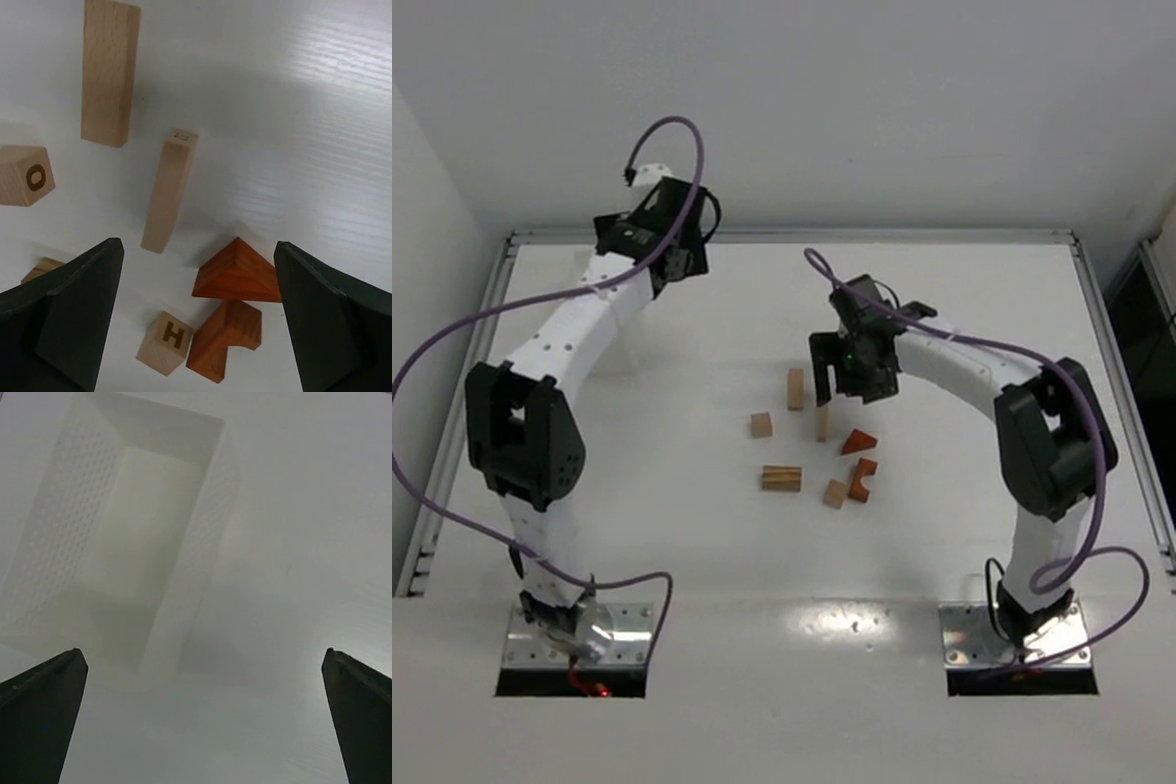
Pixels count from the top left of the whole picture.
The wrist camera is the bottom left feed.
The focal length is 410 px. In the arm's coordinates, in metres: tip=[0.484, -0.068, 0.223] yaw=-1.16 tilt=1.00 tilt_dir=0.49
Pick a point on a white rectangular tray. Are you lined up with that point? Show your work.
White rectangular tray: pixel (145, 485)
Going straight down, the gripper lands at: (241, 660)
Gap right in the image ≈ -0.088 m
Gap up in the image ≈ 0.164 m
Image right, in the arm's axes = (cos(yaw), sin(yaw)) = (cos(-1.16), sin(-1.16)) = (0.399, -0.917)
Image up, in the arm's axes = (-sin(yaw), cos(yaw)) = (0.917, 0.399)
Move = gap right · image right + gap up · image up = -0.088 · (0.399, -0.917) + 0.164 · (0.917, 0.399) = (0.115, 0.146) m
Goal = tip + move = (0.484, -0.068) + (0.115, 0.146) = (0.599, 0.078) m
Length of the move = √(0.115² + 0.146²) = 0.186 m
Lined up (within 0.02 m)? 0.186 ≥ 0.02, so no
